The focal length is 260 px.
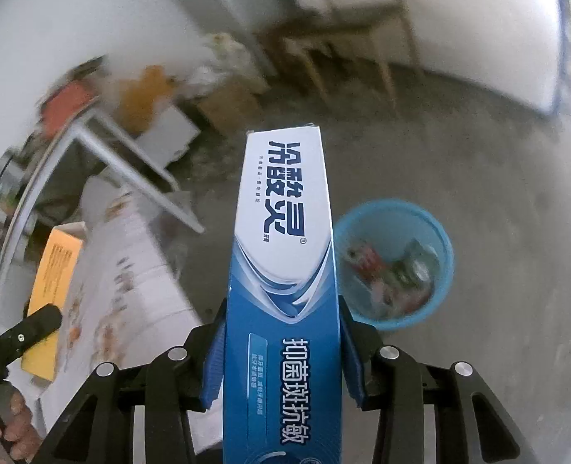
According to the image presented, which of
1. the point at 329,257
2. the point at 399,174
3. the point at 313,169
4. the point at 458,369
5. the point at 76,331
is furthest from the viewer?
the point at 399,174

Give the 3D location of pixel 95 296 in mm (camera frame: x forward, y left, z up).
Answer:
(368, 352, -113)

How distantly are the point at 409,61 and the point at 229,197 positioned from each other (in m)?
1.143

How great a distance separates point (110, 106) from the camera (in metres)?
1.327

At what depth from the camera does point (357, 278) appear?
49.7 centimetres

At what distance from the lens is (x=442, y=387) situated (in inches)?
2.44

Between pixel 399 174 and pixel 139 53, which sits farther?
pixel 139 53

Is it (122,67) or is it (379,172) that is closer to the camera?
(379,172)

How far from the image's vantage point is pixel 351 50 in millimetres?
1136

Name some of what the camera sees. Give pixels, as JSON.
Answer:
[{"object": "blue waste basket", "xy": [431, 302]}, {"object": "floor", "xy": [508, 177]}]

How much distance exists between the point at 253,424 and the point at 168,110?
170.2cm

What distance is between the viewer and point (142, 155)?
3.873ft

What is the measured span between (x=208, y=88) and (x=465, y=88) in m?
1.306

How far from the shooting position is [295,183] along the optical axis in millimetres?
138

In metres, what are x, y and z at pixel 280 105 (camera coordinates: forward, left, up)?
(1.304, 0.027, 0.703)

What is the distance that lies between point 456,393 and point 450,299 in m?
0.616

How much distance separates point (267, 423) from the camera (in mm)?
79

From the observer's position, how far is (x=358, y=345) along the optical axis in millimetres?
83
